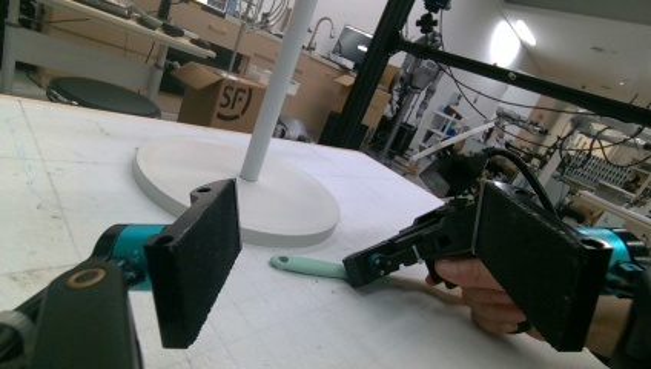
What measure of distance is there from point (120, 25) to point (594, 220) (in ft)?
13.836

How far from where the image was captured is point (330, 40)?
351.4cm

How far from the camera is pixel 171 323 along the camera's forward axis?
6.9 cm

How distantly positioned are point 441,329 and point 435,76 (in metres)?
3.495

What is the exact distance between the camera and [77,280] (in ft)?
0.192

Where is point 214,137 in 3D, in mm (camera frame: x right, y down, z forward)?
(-153, -63, 455)

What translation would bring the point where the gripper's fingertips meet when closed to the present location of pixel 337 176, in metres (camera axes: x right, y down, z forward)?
(0.008, -0.020, 0.407)

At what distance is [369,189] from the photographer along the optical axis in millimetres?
525

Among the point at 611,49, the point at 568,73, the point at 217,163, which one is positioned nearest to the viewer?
the point at 217,163

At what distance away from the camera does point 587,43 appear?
4750 millimetres

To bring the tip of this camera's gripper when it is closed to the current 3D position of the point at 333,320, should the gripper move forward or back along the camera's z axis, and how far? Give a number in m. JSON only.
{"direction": "forward", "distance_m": 0.106}

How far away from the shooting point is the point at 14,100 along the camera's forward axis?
32.1 centimetres

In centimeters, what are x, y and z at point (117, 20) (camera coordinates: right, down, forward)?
(-78.9, -61.7, 125.0)

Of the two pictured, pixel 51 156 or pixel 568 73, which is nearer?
pixel 51 156

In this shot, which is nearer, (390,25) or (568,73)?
(390,25)

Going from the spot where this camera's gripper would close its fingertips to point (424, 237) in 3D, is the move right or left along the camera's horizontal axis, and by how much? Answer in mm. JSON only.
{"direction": "right", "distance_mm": 63}

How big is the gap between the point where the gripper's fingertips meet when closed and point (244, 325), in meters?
0.117

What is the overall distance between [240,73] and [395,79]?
5.157 ft

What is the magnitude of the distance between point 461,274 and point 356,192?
0.256 meters

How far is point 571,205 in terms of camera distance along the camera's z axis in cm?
332.5

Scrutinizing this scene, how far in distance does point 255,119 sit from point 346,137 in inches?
27.03

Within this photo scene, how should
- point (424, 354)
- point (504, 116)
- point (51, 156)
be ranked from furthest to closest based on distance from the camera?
1. point (504, 116)
2. point (51, 156)
3. point (424, 354)

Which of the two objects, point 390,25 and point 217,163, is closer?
point 217,163

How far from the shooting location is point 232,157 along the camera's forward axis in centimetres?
38.3

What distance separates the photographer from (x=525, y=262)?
0.078 m

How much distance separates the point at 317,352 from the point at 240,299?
56mm

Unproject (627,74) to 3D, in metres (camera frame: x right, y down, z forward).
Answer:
(4.163, -1.512, 4.575)
